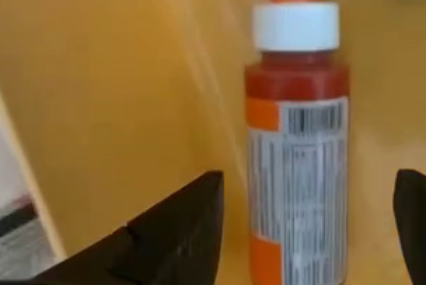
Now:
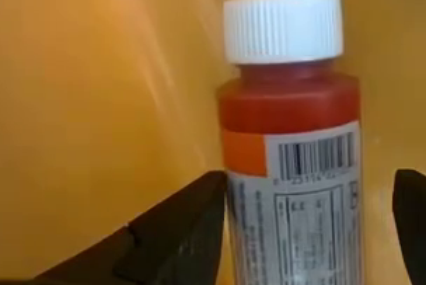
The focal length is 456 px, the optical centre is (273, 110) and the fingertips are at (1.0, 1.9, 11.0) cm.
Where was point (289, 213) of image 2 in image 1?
[293, 159]
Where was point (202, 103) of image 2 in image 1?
[232, 77]
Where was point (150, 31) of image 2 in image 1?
[194, 26]
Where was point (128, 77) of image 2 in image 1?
[172, 57]
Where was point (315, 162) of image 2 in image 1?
[314, 123]
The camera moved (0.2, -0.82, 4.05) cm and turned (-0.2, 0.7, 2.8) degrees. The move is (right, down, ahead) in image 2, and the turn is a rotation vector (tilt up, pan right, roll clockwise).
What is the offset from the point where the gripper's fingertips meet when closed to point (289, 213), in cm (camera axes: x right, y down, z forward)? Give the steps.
Same point in image 1: (293, 159)
Lens distortion: small
Corrected for the turn = (293, 159) rotated by (0.2, -0.7, -2.8) degrees = (290, 156)
Shift in y = 156 - 213 = -57 px
Pixels from centre = 156 - 110 = 46 px
Depth = (focal length * move down - pixels from centre * move ahead) / shift = (456 * (-0.82) - 46 * 4.05) / (-57) = (-373.92 - 186.3) / (-57) = -560.22 / (-57) = 9.8 cm
Right of the camera = (x - centre x) * depth / focal length = (289 - 273) * 9.8 / 456 = 0.3 cm
Down from the camera = (y - centre y) * depth / focal length = (213 - 110) * 9.8 / 456 = 2.2 cm
Offset = (right, down, depth) - fingertips = (0.3, 2.2, 9.8) - (1.0, 1.9, 11.0) = (-0.7, 0.3, -1.2) cm
Is that point where the fingertips would close? yes
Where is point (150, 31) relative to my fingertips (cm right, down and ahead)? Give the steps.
Same point in image 1: (194, 26)
Lens distortion: small
Corrected for the turn = (194, 26) rotated by (0.2, -0.7, -2.8) degrees = (184, 28)
Shift in x = 184 - 150 = 34 px
Pixels from centre = 184 - 273 = -89 px
Depth = (focal length * move right - pixels from centre * move ahead) / shift = (456 * 0.2 - (-89) * 4.05) / 34 = (91.2 - (-360.45)) / 34 = 451.65 / 34 = 13.3 cm
Right of the camera = (x - centre x) * depth / focal length = (150 - 273) * 13.3 / 456 = -3.6 cm
Down from the camera = (y - centre y) * depth / focal length = (31 - 110) * 13.3 / 456 = -2.3 cm
Offset = (right, down, depth) - fingertips = (-3.6, -2.3, 13.3) - (1.0, 1.9, 11.0) = (-4.6, -4.2, 2.3) cm
Is that point where the fingertips would close? no
